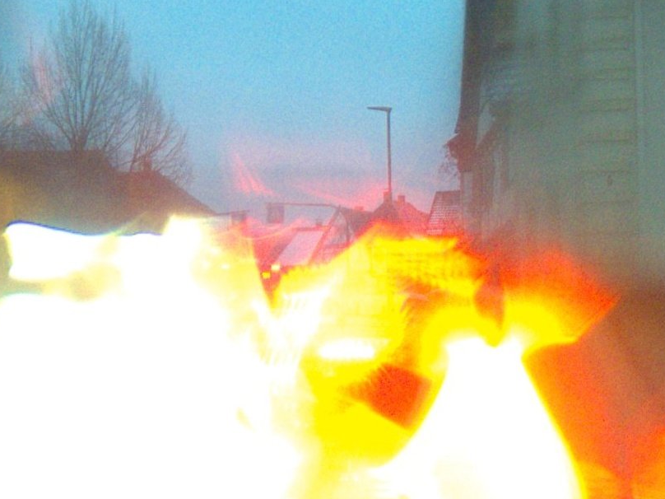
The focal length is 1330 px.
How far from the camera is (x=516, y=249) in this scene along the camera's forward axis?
87.2 feet

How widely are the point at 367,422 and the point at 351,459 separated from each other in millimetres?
153

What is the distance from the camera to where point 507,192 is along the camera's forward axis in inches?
1100

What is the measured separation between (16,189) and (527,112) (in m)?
19.1

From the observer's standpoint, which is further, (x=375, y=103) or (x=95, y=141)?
(x=95, y=141)

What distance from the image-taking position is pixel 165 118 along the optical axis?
47.8 m

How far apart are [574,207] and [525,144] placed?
199 inches

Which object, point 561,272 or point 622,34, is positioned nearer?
point 622,34

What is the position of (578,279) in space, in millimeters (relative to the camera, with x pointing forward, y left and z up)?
(18094, -3341, -390)

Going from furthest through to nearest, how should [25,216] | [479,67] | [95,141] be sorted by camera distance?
1. [95,141]
2. [25,216]
3. [479,67]

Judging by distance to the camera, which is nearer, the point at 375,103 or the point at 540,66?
the point at 375,103

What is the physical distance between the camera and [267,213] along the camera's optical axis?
6388cm

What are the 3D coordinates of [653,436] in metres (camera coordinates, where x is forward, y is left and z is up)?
(14.89, -3.60, -1.99)

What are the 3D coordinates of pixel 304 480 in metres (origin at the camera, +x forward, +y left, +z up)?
(5.15, 0.11, -0.86)

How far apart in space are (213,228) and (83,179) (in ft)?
89.1

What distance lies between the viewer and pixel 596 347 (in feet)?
56.2

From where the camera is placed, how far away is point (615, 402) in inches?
596

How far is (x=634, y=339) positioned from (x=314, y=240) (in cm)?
4690

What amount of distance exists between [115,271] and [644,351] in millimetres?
50349

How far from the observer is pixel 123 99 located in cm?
4828

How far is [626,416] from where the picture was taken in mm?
15055

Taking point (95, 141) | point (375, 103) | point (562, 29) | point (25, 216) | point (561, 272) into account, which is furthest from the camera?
point (95, 141)

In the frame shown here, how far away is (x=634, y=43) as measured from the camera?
1728 cm
